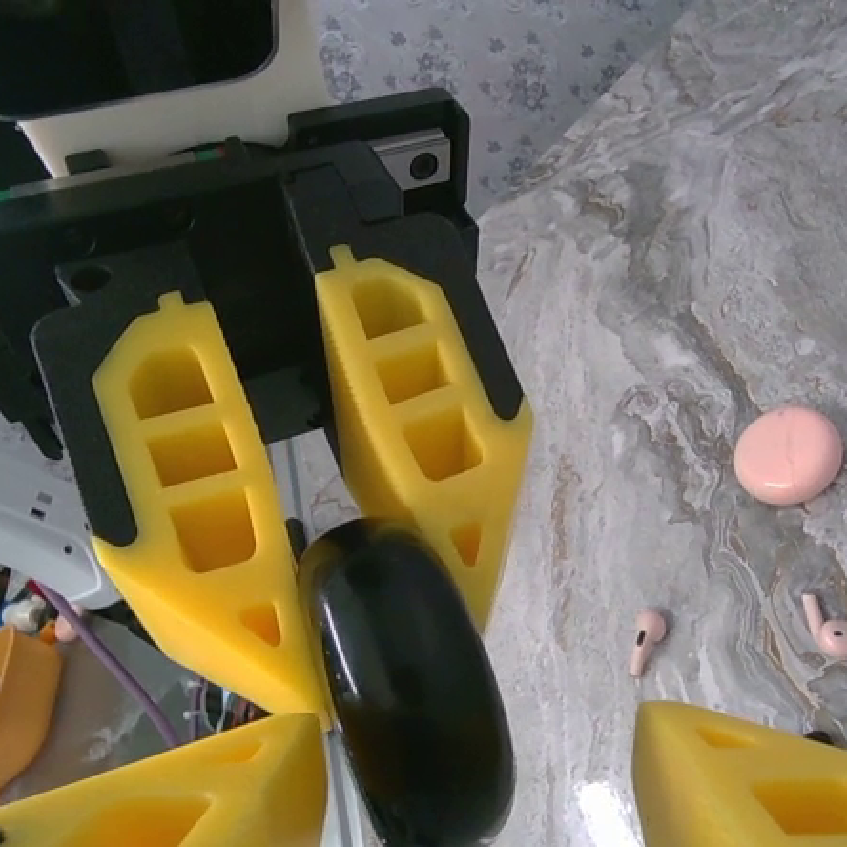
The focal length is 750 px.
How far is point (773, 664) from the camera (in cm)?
32.7
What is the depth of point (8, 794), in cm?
77.2
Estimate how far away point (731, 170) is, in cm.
48.9
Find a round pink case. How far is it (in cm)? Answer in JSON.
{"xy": [788, 454], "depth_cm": 34.6}
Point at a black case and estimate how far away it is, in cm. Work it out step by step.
Pixel: (403, 691)
Edge pixels: (333, 715), (490, 665)
Size in the image = sqrt((490 - 333)^2 + (715 - 665)^2) = 165 px
Physical size: about 2.0 cm
Depth = focal length * physical size / size in the image = 750 * 2.0 / 165 = 9.1 cm
